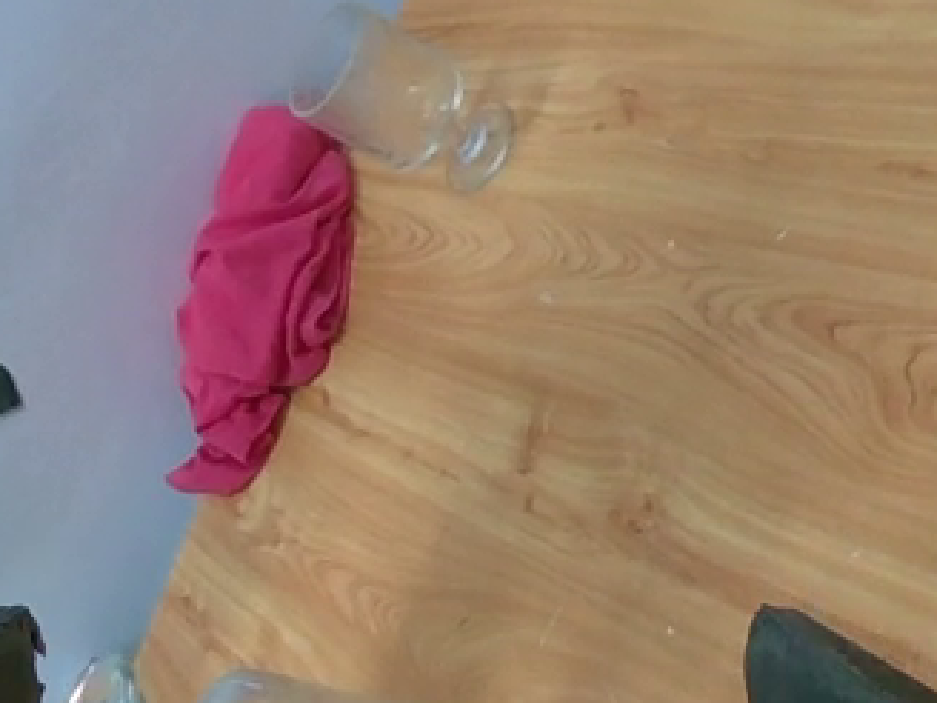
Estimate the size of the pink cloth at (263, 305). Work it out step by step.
Actual size ~ 25.5 cm
Edges: (216, 493), (308, 127)
Size in the image = sqrt((308 - 216)**2 + (493 - 127)**2) = 377 px
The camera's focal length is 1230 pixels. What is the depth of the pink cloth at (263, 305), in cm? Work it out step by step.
Distance from the camera = focal length * actual size / size in the image = 1230 * 25.5 / 377 = 83.2 cm
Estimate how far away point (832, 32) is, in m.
0.53
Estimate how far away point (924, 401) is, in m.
0.45
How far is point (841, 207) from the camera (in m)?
0.50
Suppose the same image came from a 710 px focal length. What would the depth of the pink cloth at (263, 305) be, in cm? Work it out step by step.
Distance from the camera = focal length * actual size / size in the image = 710 * 25.5 / 377 = 48.0 cm
